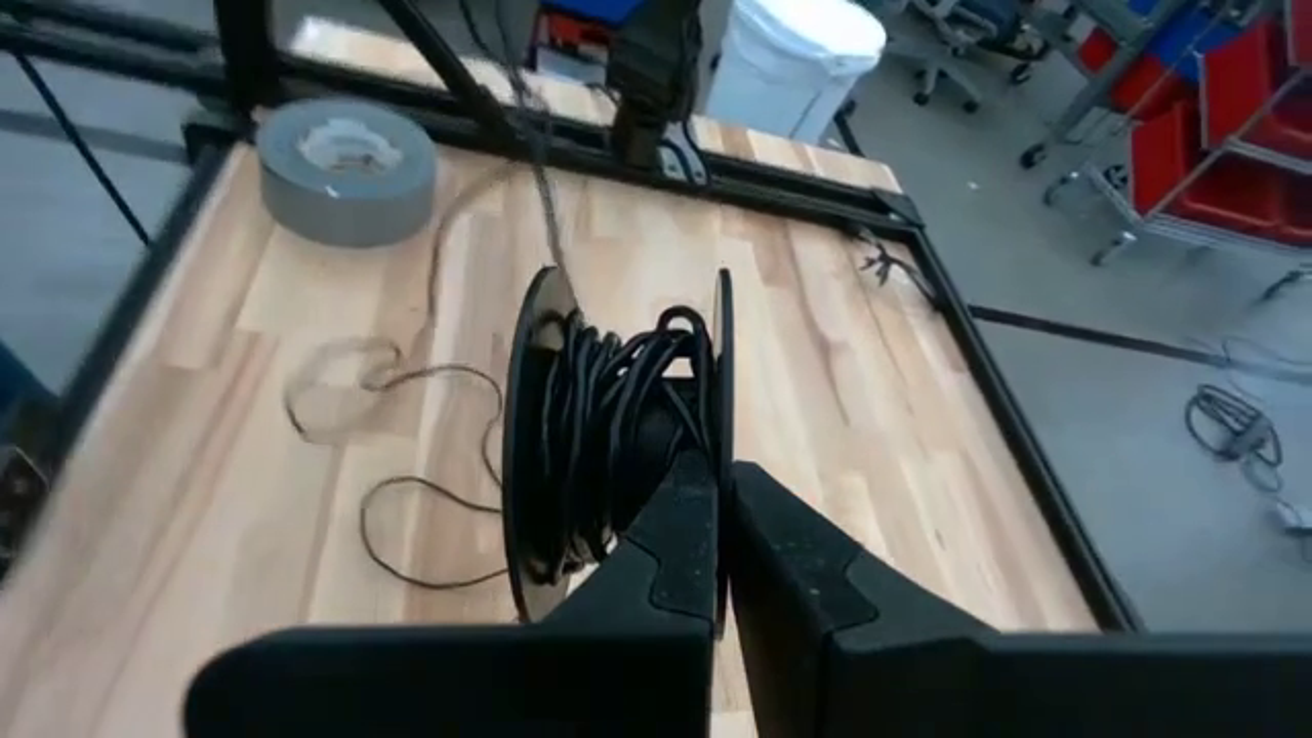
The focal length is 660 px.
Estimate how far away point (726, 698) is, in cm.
40.1
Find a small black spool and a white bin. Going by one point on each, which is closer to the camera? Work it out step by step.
Small black spool: pixel (544, 544), depth ~ 11.5 cm
White bin: pixel (804, 44), depth ~ 166.1 cm
Comparison: 11.5 < 166.1
Answer: small black spool
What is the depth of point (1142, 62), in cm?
288.0
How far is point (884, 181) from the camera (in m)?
0.908
